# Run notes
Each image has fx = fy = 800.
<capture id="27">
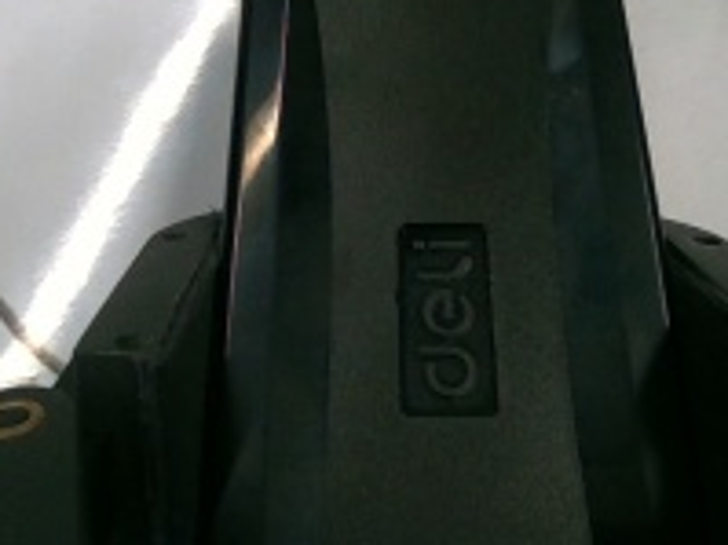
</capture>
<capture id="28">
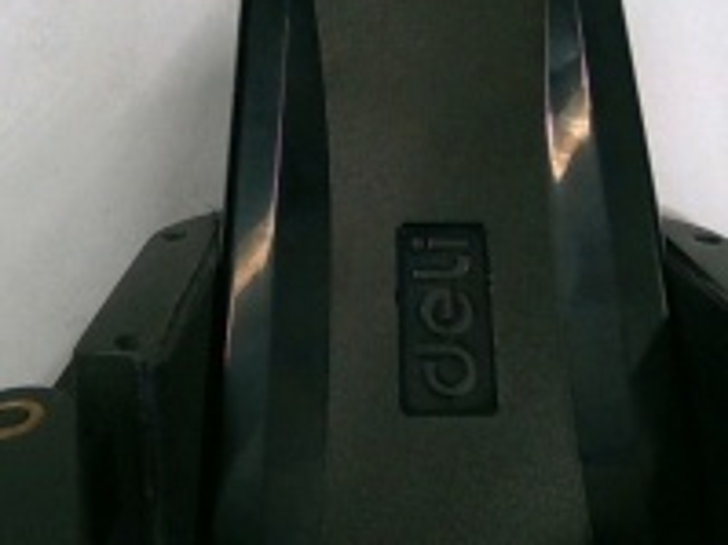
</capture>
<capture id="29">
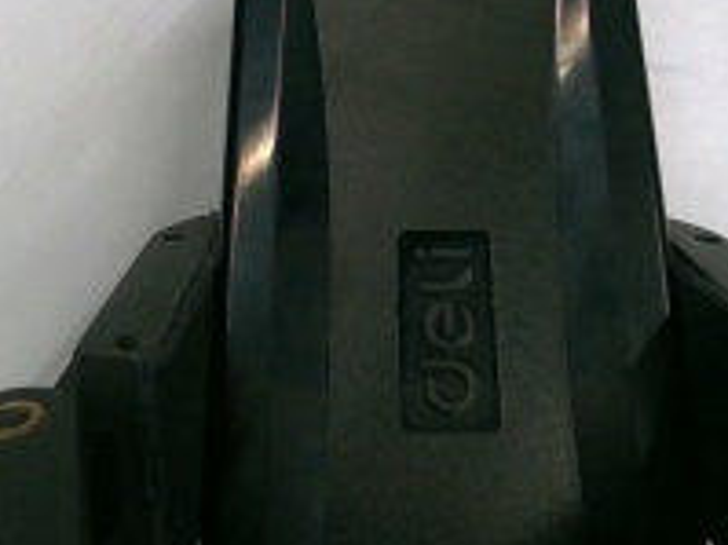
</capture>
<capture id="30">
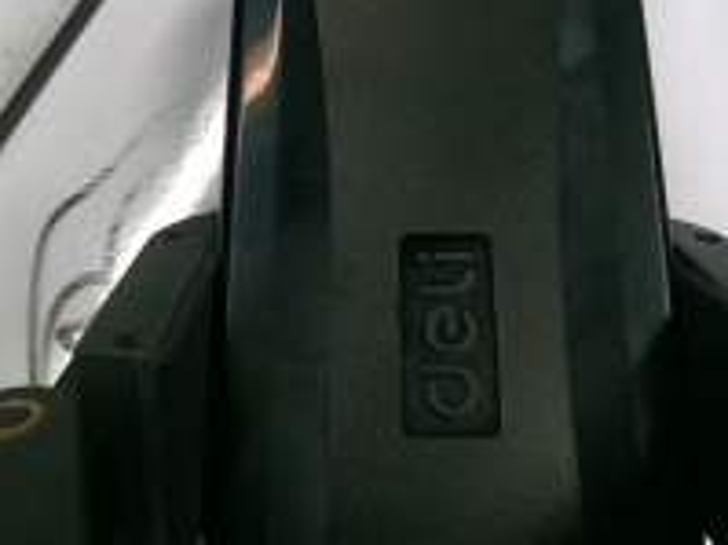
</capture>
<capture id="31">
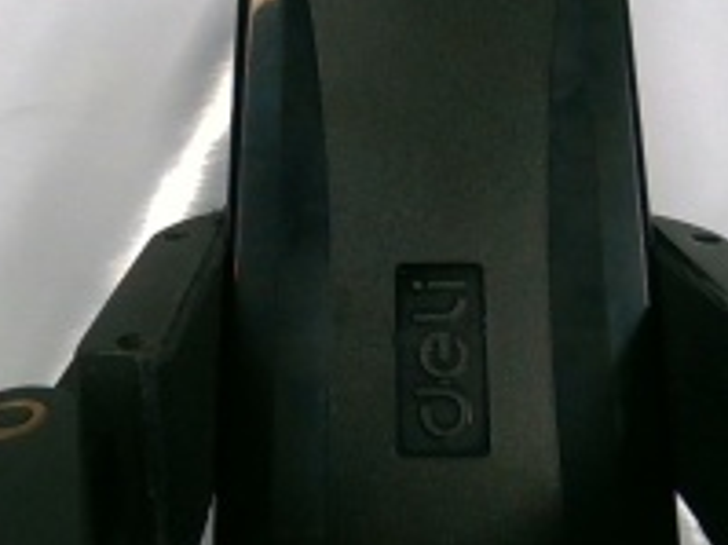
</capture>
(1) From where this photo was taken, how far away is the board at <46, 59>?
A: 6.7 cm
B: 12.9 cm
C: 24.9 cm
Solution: B
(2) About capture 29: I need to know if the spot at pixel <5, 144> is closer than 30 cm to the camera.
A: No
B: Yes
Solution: B
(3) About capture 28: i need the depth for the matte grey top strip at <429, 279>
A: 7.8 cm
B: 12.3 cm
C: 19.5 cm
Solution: A
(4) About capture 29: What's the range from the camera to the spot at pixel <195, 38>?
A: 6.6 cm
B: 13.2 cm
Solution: B
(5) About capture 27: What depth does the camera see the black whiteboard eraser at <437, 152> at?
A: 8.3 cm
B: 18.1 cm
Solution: A
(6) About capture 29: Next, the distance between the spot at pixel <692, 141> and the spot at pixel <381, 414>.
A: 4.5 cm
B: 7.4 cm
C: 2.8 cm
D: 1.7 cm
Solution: B
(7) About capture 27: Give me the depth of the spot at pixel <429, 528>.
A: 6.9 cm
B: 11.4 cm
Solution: A
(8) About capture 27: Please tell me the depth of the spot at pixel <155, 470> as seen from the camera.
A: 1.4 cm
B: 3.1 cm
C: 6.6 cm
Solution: C
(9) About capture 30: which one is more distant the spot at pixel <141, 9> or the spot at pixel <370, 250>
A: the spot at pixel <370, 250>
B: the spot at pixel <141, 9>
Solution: B
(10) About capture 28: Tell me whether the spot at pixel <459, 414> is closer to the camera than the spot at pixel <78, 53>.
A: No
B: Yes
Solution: B
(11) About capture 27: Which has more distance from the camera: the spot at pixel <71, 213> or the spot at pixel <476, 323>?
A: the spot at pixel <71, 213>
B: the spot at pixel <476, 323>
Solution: A
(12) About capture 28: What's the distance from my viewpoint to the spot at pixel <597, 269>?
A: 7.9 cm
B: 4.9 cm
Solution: A
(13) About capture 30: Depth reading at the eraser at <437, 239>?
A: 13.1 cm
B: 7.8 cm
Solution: B
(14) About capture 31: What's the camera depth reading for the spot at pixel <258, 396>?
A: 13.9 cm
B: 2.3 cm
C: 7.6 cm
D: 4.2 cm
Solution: C
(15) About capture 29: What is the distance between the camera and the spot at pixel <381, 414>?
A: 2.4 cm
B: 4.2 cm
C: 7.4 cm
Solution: C
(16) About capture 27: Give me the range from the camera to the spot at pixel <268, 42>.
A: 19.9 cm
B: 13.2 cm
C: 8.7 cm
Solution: C
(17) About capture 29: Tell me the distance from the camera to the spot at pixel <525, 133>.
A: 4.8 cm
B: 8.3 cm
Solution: B
